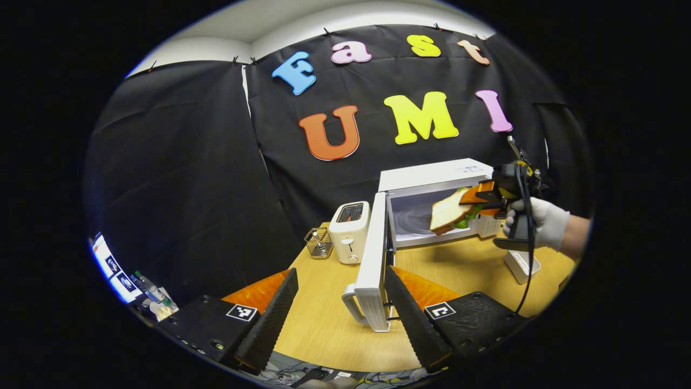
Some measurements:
(1) Which sits closer to the camera, the spot at (379,262) or the spot at (385,206), in this frame?
Solution: the spot at (379,262)
(2) Find the real distance, not the image one, between the spot at (428,162) and the spot at (379,262). Use centimeters. No need to be exact. Don't use digits.
Solution: seventy-three centimetres
(3) Which lies at the greater depth: the spot at (339,201) or the spot at (314,286)?
Solution: the spot at (339,201)
(4) Given the spot at (214,144) and the spot at (428,162), return the one closer to the camera.
Solution: the spot at (214,144)
(5) Give me the depth of the spot at (276,104). Use centimeters. No need to be exact. Don't use digits.
Solution: seventy-three centimetres
